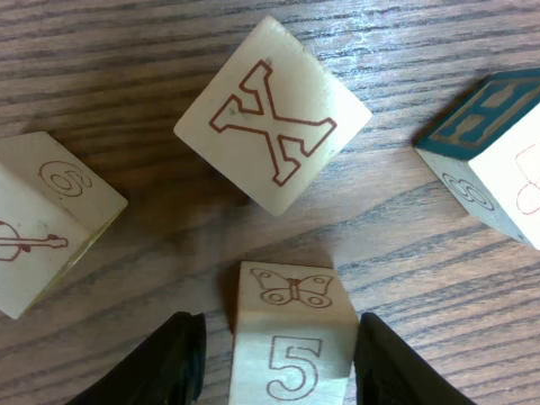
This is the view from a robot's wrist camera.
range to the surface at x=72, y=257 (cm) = 9
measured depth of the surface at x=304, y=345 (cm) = 9
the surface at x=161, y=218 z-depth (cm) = 11
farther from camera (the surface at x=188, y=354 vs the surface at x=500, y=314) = surface at x=500, y=314
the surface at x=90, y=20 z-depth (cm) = 9
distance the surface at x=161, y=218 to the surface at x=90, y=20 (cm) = 6
